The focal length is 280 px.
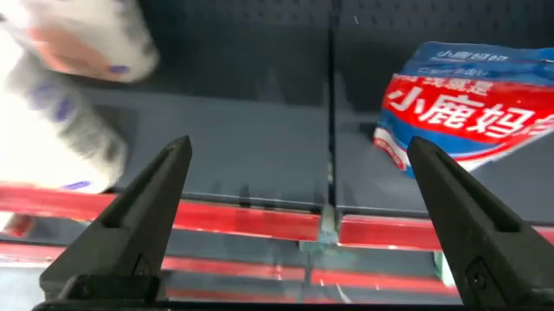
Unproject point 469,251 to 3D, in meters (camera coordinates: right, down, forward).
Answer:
(0.057, 0.029, 0.082)

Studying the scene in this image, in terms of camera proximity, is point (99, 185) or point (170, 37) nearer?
point (99, 185)

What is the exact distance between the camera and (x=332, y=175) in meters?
0.302

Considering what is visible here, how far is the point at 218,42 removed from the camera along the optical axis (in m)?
0.404

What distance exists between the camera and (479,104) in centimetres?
20.6

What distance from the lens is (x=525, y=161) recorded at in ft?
0.984

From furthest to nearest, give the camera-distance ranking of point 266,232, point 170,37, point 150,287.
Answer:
point 170,37, point 266,232, point 150,287

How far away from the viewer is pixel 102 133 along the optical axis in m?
0.271

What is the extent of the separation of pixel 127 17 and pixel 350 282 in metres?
0.622

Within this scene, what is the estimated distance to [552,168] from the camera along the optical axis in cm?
29.8

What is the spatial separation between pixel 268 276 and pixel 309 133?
42.7 cm

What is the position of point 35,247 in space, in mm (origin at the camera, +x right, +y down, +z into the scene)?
(-590, 232, 695)

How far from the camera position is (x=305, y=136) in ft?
1.062

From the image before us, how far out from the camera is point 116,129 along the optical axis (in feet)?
1.091

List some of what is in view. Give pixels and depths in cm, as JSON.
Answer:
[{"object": "bag", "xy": [476, 112], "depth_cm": 21.1}]

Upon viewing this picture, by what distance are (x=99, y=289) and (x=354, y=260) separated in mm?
629

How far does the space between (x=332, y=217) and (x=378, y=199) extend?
0.049m

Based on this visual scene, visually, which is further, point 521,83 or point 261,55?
point 261,55
